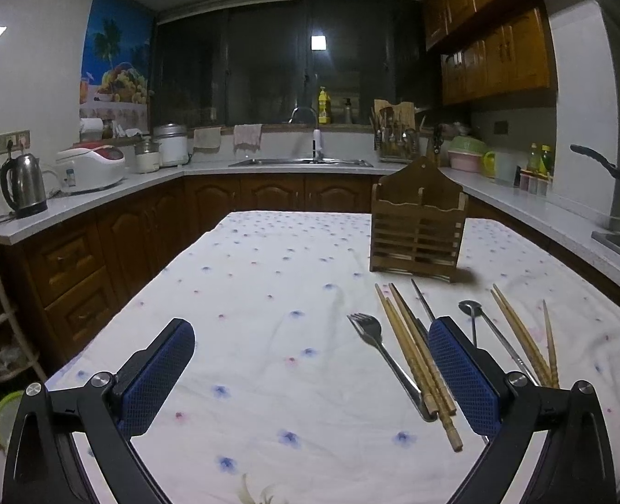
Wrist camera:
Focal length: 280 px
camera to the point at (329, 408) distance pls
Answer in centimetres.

Depth: 21.0 centimetres.

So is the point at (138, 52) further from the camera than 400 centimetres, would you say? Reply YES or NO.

NO

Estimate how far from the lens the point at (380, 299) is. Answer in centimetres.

The camera is 37.0 centimetres from the point at (380, 299).

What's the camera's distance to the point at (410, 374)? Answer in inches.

Maybe 9.5 inches.

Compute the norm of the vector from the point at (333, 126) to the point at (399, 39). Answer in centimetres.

I'd say 95.5 centimetres.

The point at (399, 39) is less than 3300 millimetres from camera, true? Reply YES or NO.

YES

